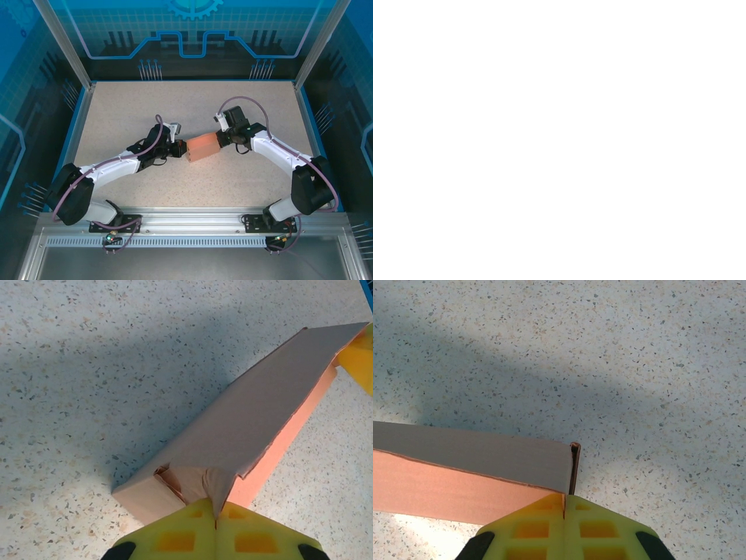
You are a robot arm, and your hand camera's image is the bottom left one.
**Could you tell me how far to the left or right the box near (266, 413) is from the fingers? Roughly is fine.**
0.02 m right

**Vertical offset of the box near (266, 413) w.r.t. gripper axis, tool frame. Roughly is fine.**
0.02 m up

